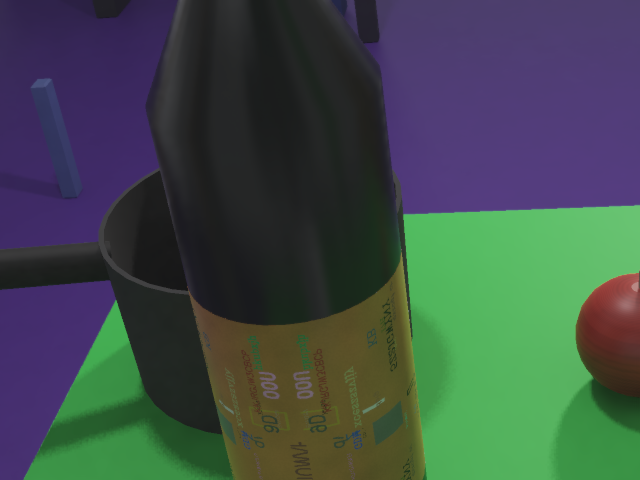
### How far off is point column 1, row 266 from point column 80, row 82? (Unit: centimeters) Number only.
232.6

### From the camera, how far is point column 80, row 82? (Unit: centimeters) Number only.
282.7

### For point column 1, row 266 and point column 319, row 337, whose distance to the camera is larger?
point column 1, row 266

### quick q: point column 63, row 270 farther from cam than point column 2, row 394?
No

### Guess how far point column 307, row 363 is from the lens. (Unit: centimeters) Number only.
42.0

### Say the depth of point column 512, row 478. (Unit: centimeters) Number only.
54.2

